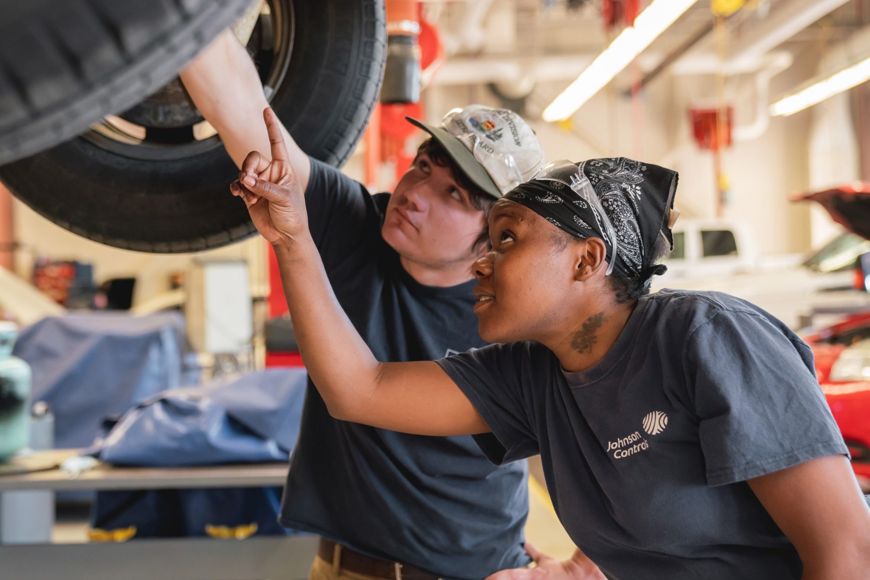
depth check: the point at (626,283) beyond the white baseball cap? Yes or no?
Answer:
No.
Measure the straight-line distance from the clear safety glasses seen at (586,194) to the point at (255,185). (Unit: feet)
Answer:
1.5
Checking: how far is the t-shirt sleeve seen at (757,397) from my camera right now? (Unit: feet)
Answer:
4.5
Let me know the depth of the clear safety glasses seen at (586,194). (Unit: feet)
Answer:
5.0
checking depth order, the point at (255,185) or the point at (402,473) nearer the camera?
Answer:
point at (255,185)
